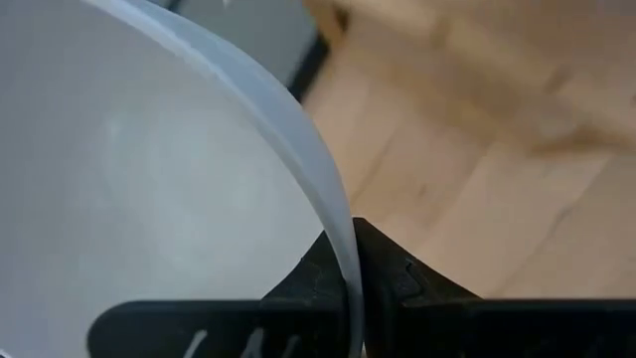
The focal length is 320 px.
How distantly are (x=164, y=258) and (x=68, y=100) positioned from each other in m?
0.07

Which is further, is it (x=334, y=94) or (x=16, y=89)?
(x=334, y=94)

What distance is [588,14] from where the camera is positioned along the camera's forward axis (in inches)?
11.63

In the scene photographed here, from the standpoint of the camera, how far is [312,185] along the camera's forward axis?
7.2 cm

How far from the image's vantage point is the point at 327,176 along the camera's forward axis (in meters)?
0.09

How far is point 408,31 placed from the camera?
1.124ft

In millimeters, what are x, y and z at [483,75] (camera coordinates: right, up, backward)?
(164, 108, -322)

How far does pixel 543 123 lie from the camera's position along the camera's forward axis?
30.8cm

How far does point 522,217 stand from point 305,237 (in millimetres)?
284

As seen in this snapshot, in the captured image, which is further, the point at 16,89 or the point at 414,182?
the point at 414,182

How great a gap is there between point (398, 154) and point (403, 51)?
0.11 m

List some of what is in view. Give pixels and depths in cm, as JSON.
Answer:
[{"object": "white bowl", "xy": [149, 199], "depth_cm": 13.8}]

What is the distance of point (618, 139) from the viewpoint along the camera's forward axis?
0.29 metres

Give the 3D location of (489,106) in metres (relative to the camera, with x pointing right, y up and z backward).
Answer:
(0.169, 0.076, -0.321)

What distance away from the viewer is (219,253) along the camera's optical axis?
13.7 cm

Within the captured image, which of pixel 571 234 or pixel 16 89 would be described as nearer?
pixel 16 89

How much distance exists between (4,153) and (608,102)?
42.4cm

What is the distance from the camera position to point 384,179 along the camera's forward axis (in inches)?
13.93
